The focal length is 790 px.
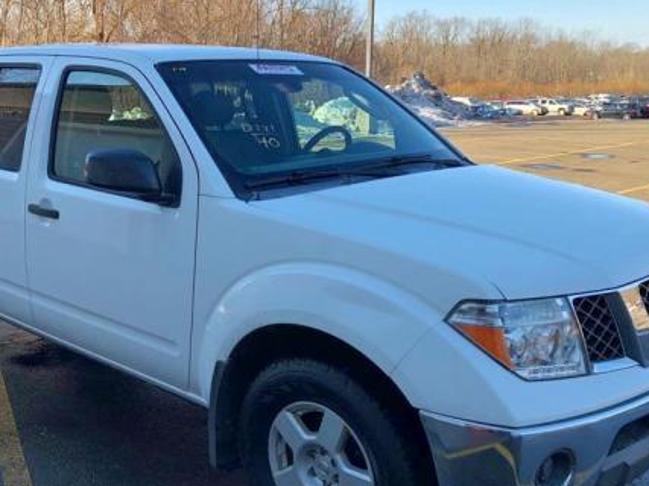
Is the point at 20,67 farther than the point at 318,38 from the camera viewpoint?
No

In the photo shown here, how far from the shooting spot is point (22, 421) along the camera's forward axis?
13.5 feet

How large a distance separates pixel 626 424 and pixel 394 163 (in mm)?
1601

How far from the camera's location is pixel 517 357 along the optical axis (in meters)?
2.35

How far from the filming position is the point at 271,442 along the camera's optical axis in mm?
2940

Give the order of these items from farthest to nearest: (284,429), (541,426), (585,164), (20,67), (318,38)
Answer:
1. (318,38)
2. (585,164)
3. (20,67)
4. (284,429)
5. (541,426)

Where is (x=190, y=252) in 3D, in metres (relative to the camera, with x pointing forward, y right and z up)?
(3.06, -0.53, -0.04)

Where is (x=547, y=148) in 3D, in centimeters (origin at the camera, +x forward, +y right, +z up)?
(2355, 646, 274)

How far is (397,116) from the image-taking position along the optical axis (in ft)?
13.7

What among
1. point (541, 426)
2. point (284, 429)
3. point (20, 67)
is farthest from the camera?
point (20, 67)

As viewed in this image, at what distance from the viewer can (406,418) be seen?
8.37ft

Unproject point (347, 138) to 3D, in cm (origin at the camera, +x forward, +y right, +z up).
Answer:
(375, 10, 49)

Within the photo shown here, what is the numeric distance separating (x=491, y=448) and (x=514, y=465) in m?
0.08

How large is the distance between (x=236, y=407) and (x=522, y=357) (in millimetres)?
1210

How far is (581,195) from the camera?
3352 mm

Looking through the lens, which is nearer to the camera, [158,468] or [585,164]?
[158,468]

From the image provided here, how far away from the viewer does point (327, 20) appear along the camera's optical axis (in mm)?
33913

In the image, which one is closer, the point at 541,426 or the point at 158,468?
the point at 541,426

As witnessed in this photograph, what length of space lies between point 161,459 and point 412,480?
166 cm

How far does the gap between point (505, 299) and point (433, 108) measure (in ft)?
159

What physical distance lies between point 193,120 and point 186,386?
110 centimetres

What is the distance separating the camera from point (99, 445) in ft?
12.7

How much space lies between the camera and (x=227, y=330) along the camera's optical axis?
2931 mm
